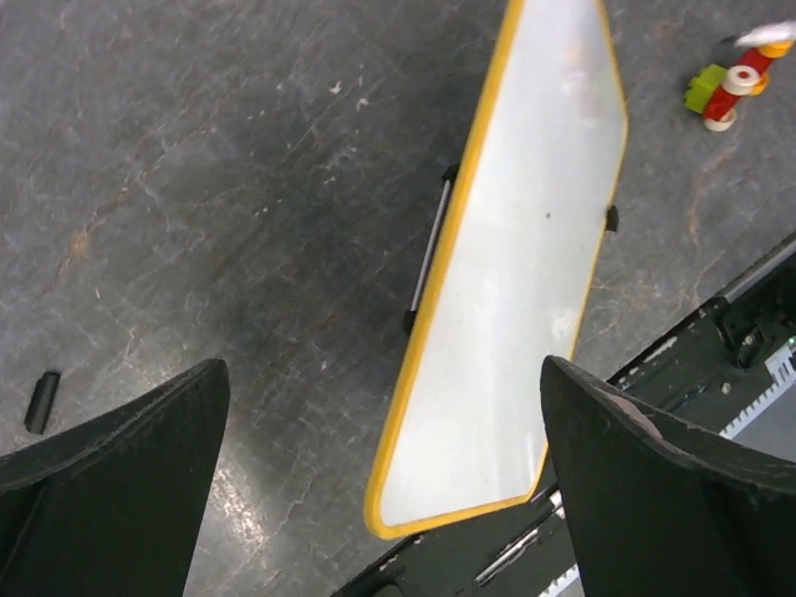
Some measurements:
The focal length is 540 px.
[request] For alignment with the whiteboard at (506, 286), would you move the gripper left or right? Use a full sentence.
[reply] Aligning the TCP with the whiteboard at (506, 286) requires a shift to the right.
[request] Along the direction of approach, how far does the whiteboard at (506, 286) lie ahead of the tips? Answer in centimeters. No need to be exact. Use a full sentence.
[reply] The forward offset of the whiteboard at (506, 286) from the gripper's fingertips along the tool axis is 12 cm.
